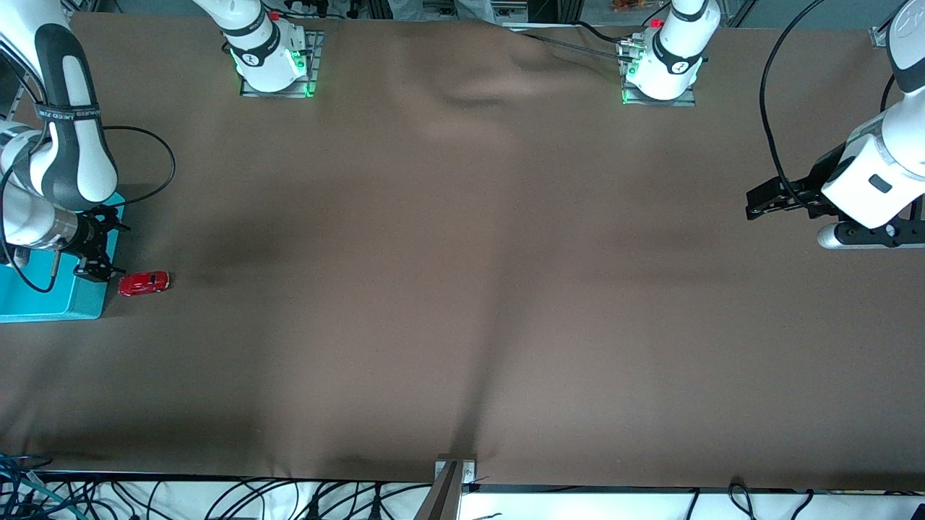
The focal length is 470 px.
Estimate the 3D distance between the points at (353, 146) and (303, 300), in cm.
41.1
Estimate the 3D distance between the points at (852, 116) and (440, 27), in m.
1.118
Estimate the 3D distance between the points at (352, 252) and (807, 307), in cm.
105.3
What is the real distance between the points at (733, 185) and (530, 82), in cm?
57.0
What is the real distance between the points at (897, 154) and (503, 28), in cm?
101.1
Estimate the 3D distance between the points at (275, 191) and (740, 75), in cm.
125.8
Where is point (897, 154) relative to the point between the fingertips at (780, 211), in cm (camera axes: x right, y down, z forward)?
-3.5, -3.3, -22.0
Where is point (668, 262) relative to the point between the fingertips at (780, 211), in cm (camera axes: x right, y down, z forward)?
2.3, 7.6, 42.5
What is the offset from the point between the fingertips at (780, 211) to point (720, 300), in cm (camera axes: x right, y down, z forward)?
12.9, 16.3, 39.3
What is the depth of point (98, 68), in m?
1.283
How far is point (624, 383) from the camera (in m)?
1.014
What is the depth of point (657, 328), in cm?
105.1
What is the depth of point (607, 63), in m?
1.281
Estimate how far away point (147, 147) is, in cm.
120.4
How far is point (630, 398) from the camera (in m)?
1.006
